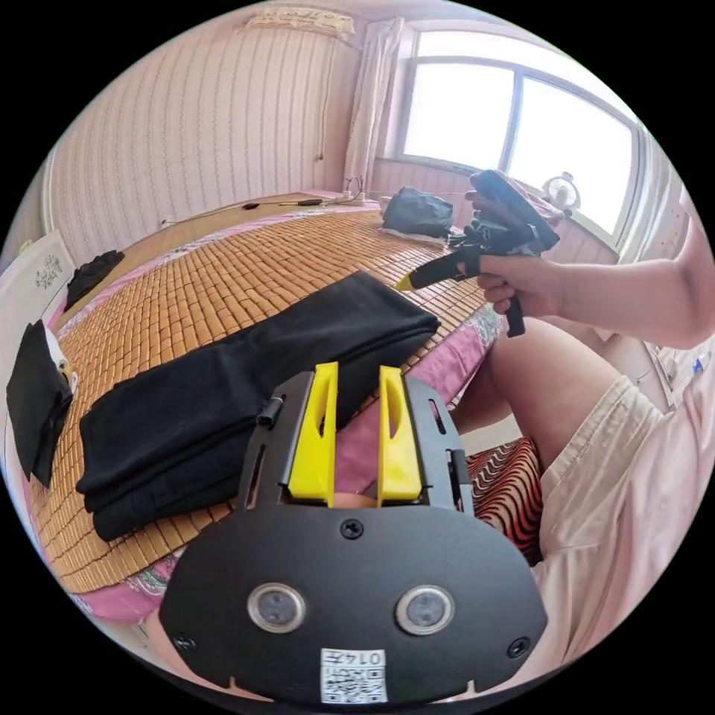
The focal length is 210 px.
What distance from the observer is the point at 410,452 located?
73 millimetres

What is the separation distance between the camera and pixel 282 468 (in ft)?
0.212

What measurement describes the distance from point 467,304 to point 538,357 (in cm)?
20.3

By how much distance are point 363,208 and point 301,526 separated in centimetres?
143.2

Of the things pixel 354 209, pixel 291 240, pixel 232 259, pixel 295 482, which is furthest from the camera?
pixel 354 209

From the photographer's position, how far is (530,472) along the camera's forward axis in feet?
0.672

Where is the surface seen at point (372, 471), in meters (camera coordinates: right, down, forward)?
(0.014, 0.127, 0.232)

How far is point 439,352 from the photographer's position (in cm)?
32.9

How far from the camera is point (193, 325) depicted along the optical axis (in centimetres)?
33.1

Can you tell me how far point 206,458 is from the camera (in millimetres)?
161

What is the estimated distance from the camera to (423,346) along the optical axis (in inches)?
12.83

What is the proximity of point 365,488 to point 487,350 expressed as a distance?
1.226 feet

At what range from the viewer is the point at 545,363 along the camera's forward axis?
27.1 centimetres

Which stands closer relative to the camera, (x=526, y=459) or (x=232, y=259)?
(x=526, y=459)

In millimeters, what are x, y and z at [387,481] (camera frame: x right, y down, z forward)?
(9, 39, 63)

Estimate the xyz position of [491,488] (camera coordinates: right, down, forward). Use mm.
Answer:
(175, 164, 217)

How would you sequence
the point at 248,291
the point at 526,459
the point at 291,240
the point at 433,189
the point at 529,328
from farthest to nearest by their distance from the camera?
the point at 433,189 > the point at 291,240 > the point at 248,291 > the point at 529,328 > the point at 526,459

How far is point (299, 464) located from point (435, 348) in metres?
0.308

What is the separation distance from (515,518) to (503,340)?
1.142 feet

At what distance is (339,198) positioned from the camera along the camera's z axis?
113.5cm

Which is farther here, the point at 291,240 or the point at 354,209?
the point at 354,209

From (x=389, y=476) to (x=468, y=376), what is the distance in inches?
13.93

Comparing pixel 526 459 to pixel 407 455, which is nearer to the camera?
pixel 407 455
